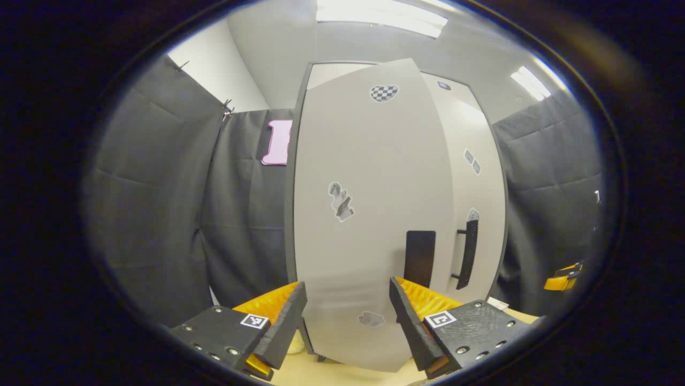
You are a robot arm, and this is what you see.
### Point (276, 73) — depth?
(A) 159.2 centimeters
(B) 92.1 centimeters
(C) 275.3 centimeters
A

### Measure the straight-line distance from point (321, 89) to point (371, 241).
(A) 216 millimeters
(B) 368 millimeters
B

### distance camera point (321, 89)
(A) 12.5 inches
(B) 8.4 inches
A

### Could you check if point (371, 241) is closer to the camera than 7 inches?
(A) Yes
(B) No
B

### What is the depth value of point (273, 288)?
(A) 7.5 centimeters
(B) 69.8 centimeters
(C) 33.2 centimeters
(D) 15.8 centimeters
B

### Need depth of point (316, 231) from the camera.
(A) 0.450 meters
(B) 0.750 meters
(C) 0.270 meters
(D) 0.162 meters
C

